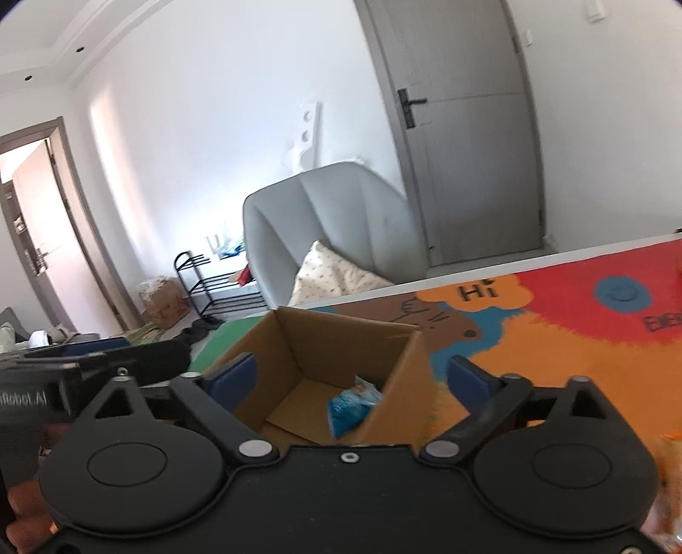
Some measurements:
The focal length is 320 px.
(1) What's the front-to-back distance from the point at column 320, row 9 to the point at column 254, row 79, relative to the camera?
[A] 0.14 m
[B] 0.24 m
Solution: B
(2) Depth reading at the point at column 563, row 81?
[A] 1.02 m
[B] 0.71 m
[C] 1.46 m
[D] 0.49 m
Solution: A
(3) How far are the point at column 320, row 9 and the point at column 512, row 30 from each other?
[A] 1.12 m
[B] 1.99 m
[C] 6.31 m
[D] 3.55 m
Solution: A
(4) Does the point at column 512, row 30 sit beyond the 0.9 m mark from the camera?
[A] No
[B] Yes
Solution: B
(5) does the camera sit more than 0.2 m from the point at column 355, row 408
[A] No
[B] Yes
Solution: B
(6) Which one is more in the foreground, the point at column 195, row 127 or the point at column 312, row 21?
[A] the point at column 312, row 21
[B] the point at column 195, row 127
Solution: A
